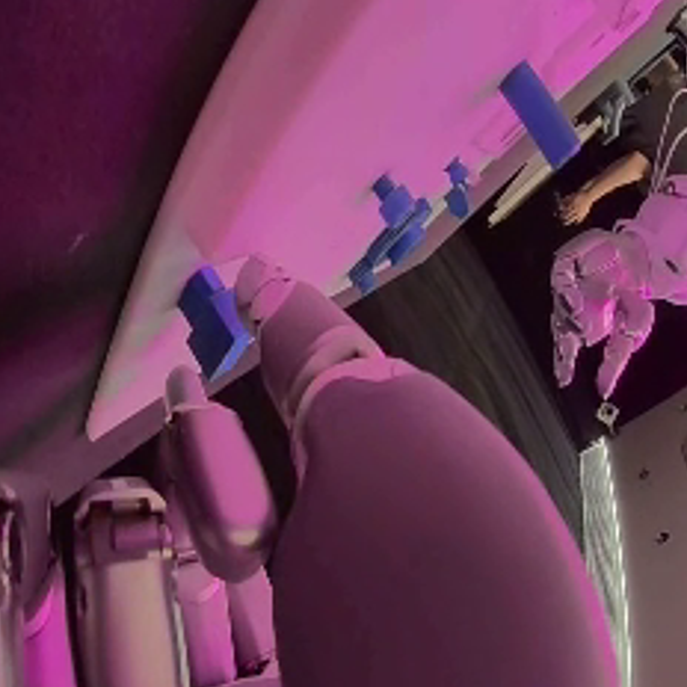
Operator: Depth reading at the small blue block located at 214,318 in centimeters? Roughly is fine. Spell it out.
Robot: Twelve centimetres.
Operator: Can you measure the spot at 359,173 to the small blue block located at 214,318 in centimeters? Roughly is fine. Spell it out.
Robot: Six centimetres.
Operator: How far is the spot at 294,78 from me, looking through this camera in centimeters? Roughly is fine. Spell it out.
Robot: Seven centimetres.
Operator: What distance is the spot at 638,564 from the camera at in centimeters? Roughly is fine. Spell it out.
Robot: One hundred fifty-two centimetres.
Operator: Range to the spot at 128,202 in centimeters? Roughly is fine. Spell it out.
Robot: Nine centimetres.
